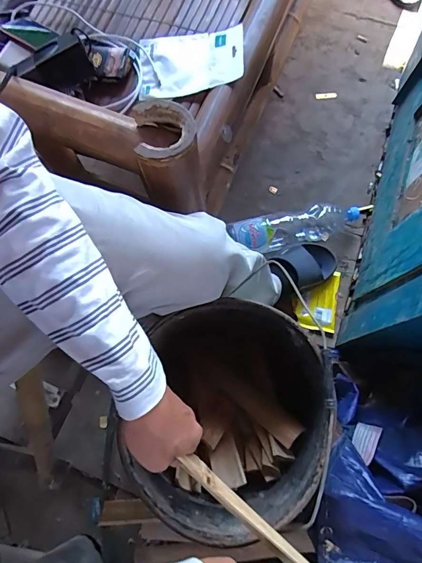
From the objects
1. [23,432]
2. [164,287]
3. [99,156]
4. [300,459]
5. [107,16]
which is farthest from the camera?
[23,432]

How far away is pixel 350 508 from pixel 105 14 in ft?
3.094

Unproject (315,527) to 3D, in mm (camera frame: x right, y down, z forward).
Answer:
(141, 330, 506)

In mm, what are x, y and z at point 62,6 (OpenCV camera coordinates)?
(-285, -529, 726)

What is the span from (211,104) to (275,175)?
1.265 feet

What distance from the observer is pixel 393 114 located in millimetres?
1013

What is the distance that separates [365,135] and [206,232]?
77.7 centimetres

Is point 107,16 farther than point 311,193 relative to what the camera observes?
No

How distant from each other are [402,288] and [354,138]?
55.0cm

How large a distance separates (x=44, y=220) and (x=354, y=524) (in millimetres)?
518

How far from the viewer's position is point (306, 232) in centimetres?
92.4

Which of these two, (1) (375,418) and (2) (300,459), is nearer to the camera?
(2) (300,459)

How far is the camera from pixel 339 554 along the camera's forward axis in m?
0.492

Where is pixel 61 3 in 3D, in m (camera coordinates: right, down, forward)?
(-0.289, -0.536, 0.727)

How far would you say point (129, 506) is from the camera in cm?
59.0

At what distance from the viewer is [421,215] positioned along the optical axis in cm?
62.8

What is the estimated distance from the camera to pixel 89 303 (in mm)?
340

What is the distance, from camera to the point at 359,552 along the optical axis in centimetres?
48.1

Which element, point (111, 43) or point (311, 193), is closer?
point (111, 43)

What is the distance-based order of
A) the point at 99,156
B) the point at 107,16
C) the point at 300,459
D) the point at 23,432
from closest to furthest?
the point at 300,459
the point at 99,156
the point at 107,16
the point at 23,432

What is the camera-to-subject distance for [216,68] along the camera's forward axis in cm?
65.2

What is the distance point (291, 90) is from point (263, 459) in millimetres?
957

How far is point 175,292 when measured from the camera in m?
0.460
